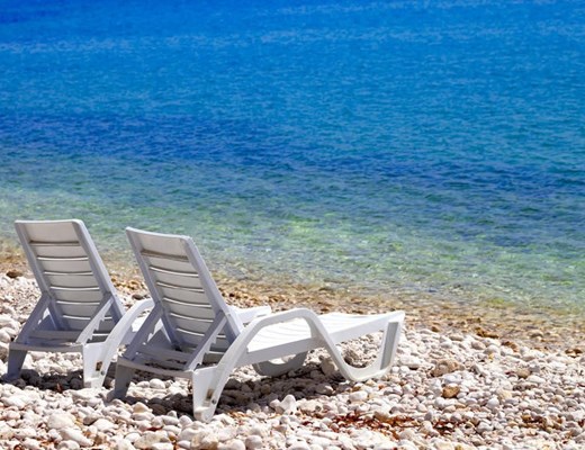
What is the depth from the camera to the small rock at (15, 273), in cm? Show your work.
Edges: (6, 275), (22, 273)
True span across the view ≈ 15.9 cm
Span in pixels = √((22 − 6)² + (275 − 273)²) = 16 px
Focal length ≈ 1140 px
Distance from the camera = focal length × true span ÷ span in pixels = 1140 × 15.9 ÷ 16 = 1132.9 cm
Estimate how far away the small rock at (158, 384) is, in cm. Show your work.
Edges: (148, 383), (165, 384)
True span across the view ≈ 9.5 cm
Span in pixels = √((165 − 148)² + (384 − 383)²) = 17 px
Distance from the camera = focal length × true span ÷ span in pixels = 1140 × 9.5 ÷ 17 = 637.1 cm
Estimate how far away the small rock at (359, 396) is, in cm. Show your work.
Edges: (348, 398), (368, 395)
True span across the view ≈ 10.8 cm
Span in pixels = √((368 − 348)² + (398 − 395)²) = 20 px
Distance from the camera = focal length × true span ÷ span in pixels = 1140 × 10.8 ÷ 20 = 615.6 cm
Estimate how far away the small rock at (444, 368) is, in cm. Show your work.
Edges: (430, 373), (460, 363)
True span across the view ≈ 18.9 cm
Span in pixels = √((460 − 430)² + (373 − 363)²) = 32 px
Distance from the camera = focal length × true span ÷ span in pixels = 1140 × 18.9 ÷ 32 = 673.3 cm
